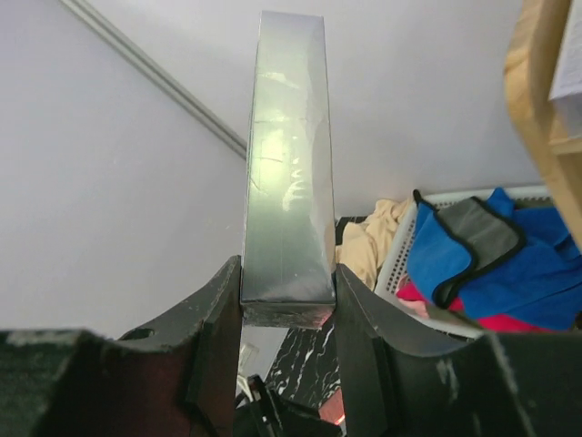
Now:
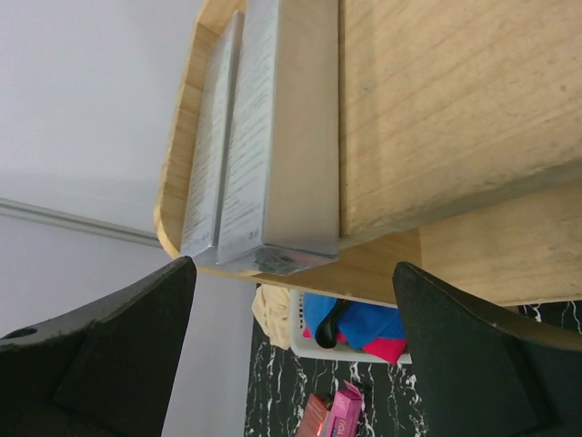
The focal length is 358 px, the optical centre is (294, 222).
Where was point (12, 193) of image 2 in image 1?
[171, 63]
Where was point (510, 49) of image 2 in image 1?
out of view
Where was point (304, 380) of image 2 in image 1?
hidden
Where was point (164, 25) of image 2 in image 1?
out of view
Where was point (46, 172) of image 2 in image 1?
[223, 51]
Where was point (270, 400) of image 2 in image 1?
[311, 351]
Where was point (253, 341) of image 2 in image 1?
hidden
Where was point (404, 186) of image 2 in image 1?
out of view
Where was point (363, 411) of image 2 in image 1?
hidden
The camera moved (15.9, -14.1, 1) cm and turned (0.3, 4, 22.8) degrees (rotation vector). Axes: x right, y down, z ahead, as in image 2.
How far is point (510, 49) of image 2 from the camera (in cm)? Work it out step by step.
In image 1: out of view, so can't triangulate
Estimated depth ≈ 11.0 cm
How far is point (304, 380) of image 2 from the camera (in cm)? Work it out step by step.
In image 1: hidden, so can't triangulate
Estimated depth ≈ 77.8 cm
